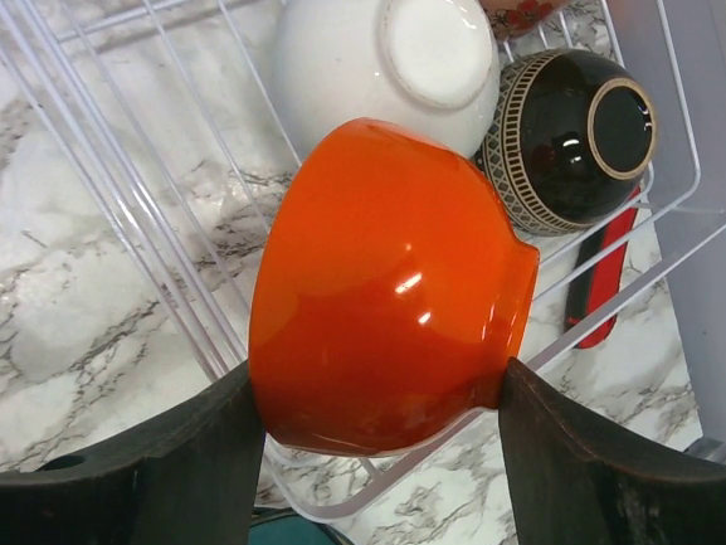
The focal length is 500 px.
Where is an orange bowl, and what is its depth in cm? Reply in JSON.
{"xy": [398, 276], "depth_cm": 11.3}
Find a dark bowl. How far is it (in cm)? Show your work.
Position in the image: (566, 151)
Opposite edges: (538, 233), (597, 55)
Size in the image = √((597 - 538)² + (233 - 55)²) = 188 px
Real size ≈ 10.1 cm
Distance from the camera = focal length · real size / size in the image = 500 · 10.1 / 188 = 26.9 cm
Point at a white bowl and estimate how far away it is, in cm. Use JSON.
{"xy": [412, 63], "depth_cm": 20.3}
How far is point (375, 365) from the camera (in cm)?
11.6
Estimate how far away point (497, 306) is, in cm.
12.7
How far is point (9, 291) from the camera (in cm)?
22.7
